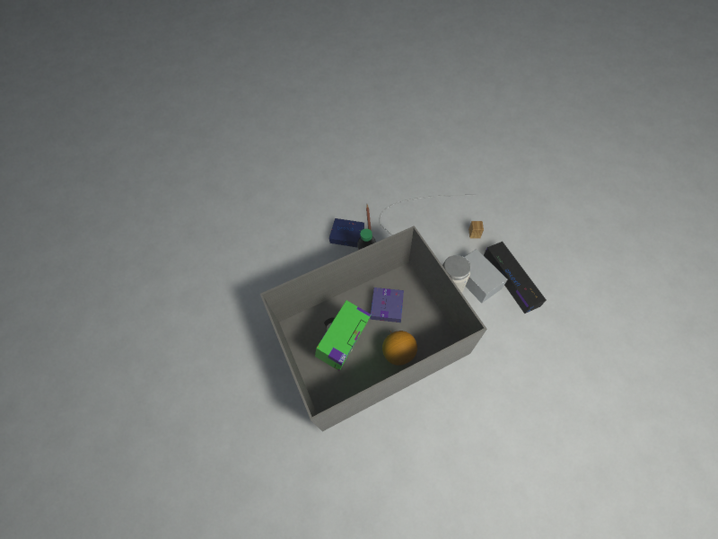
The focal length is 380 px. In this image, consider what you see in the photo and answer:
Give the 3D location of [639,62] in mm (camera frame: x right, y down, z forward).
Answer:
(1077, -794, 1473)

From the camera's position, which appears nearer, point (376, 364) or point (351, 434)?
point (351, 434)

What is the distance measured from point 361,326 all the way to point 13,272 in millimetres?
1061

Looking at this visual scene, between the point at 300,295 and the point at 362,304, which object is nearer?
the point at 300,295

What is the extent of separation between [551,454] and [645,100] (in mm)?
1288

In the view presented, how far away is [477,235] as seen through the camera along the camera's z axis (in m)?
1.100

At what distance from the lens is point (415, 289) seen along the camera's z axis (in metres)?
1.037

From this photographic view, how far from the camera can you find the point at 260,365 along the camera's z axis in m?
0.958

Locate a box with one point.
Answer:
[515, 278]

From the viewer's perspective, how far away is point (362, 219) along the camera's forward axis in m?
1.165

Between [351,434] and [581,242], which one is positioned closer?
[351,434]

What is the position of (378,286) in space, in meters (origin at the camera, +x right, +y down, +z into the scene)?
(0.053, 0.045, 1.048)

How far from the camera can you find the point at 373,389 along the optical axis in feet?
2.506

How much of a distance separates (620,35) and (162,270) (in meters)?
1.946

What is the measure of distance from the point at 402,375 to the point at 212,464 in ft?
1.548

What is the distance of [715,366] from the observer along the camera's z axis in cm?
90.5

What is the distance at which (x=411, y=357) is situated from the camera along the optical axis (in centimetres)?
89.2

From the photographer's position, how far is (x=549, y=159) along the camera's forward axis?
49.21 inches
